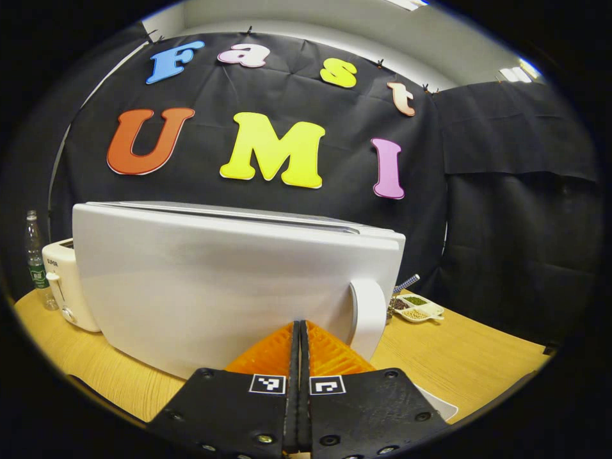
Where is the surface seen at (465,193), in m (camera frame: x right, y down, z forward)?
(0.813, -0.211, 0.795)

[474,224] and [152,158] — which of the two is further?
[474,224]

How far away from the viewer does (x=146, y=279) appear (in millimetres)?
125

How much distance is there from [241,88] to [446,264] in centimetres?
125.9

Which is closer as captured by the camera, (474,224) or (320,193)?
(320,193)

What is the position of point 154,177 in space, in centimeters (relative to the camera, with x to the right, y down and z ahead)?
(-46.9, -18.7, 48.8)

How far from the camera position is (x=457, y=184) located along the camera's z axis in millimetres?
811

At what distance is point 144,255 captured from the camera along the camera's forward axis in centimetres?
12.3

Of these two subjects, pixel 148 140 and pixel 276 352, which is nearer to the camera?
pixel 276 352

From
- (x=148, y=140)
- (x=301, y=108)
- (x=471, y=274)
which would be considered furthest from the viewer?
(x=471, y=274)

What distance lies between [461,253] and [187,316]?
1081mm

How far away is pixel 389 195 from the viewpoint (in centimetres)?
74.0

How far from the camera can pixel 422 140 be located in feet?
2.64

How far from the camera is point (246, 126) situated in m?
0.58

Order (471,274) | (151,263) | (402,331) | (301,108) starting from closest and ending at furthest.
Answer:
1. (151,263)
2. (402,331)
3. (301,108)
4. (471,274)

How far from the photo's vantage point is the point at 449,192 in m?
0.85

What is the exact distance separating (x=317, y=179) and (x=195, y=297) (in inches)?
23.63

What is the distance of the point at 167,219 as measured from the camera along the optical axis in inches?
4.98

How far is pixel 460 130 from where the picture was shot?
74.5 centimetres

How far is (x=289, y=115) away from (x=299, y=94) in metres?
0.14

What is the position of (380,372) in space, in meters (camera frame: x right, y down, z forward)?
(0.035, 0.076, 0.068)

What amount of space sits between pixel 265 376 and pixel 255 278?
0.280 feet

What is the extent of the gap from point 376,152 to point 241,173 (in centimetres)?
52.3
